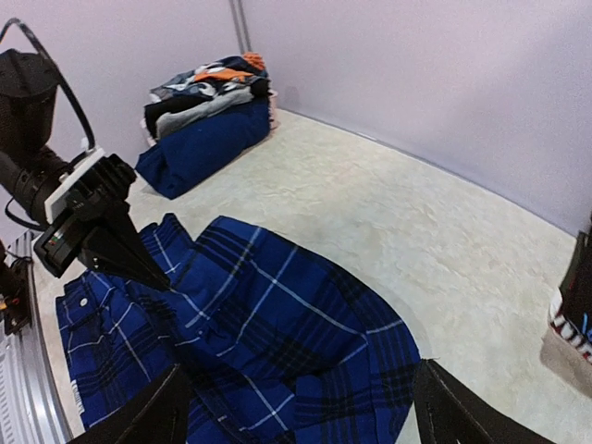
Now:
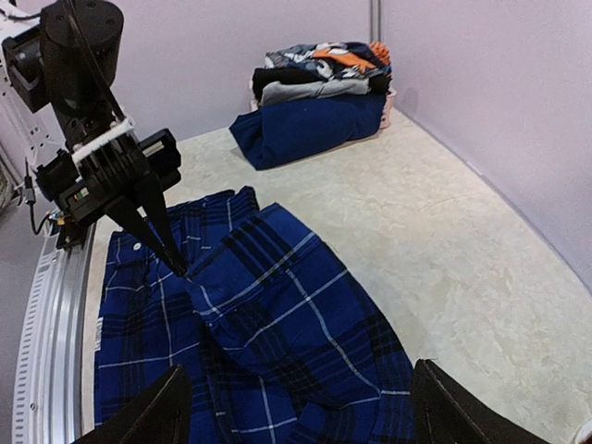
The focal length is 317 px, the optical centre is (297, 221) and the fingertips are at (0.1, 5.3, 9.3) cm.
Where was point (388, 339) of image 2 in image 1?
[353, 285]
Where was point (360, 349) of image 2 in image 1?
[334, 302]
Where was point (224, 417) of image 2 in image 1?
[227, 420]
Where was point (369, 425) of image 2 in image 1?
[364, 373]
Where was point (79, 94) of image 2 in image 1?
[23, 150]
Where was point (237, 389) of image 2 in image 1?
[228, 392]
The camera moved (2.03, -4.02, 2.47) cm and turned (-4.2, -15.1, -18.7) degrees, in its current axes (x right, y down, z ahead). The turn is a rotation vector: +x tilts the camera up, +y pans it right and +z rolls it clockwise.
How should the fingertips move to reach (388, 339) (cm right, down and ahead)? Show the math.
In image 1: (353, 285)
Lens distortion: too large to triangulate
Depth by eye ≈ 24.1 cm
Right of the camera ≈ 7.4 cm
Down from the camera ≈ 9.8 cm
From the fingertips = (right, down, depth) - fingertips = (7.4, 9.8, 24.1) - (0.1, 5.3, 9.3) = (7.3, 4.5, 14.8) cm
If I closed now, would that point be between the fingertips? no
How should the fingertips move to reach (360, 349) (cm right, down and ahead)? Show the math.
In image 1: (334, 302)
Lens distortion: too large to triangulate
Depth by eye ≈ 24.5 cm
Right of the camera ≈ 5.2 cm
Down from the camera ≈ 10.6 cm
From the fingertips = (right, down, depth) - fingertips = (5.2, 10.6, 24.5) - (0.1, 5.3, 9.3) = (5.1, 5.3, 15.2) cm
If I closed now, would that point be between the fingertips? no
